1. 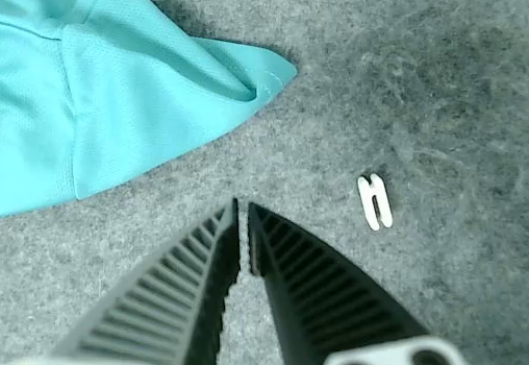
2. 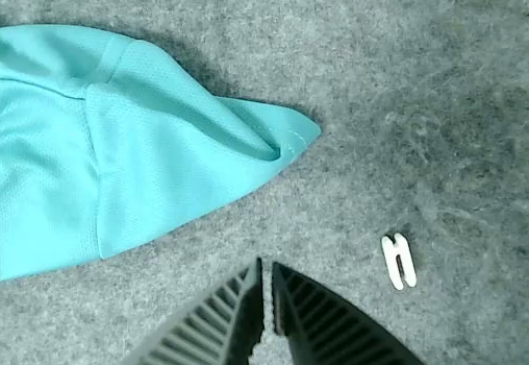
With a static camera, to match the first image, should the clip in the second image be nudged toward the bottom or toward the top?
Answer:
toward the top
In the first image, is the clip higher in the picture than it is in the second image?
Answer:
yes
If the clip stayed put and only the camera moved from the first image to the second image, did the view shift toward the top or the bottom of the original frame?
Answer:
the top
